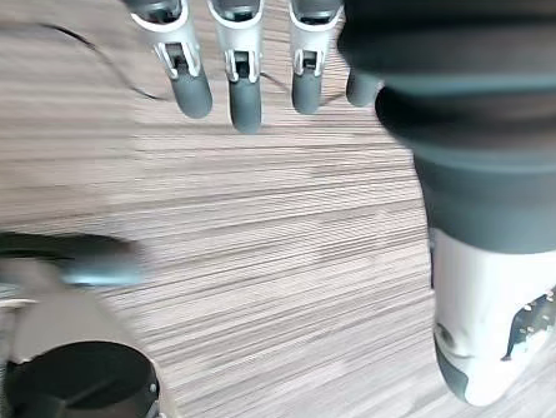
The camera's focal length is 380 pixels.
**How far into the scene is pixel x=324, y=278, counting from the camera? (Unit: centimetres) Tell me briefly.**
Pixel x=324, y=278 sits 77.7 centimeters from the camera.

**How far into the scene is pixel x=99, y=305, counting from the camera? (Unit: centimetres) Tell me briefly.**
Pixel x=99, y=305 sits 42.1 centimeters from the camera.

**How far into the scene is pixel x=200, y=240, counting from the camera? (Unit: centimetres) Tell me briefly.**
Pixel x=200, y=240 sits 63.6 centimeters from the camera.

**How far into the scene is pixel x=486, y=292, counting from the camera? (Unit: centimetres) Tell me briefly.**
Pixel x=486, y=292 sits 12.7 centimeters from the camera.

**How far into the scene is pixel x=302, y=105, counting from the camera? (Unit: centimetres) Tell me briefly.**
Pixel x=302, y=105 sits 22.6 centimeters from the camera.

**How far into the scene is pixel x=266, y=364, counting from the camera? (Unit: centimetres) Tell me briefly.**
Pixel x=266, y=364 sits 74.9 centimeters from the camera.

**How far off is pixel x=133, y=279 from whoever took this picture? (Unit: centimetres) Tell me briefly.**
The camera's distance to pixel x=133, y=279 comes out to 58.4 centimeters.

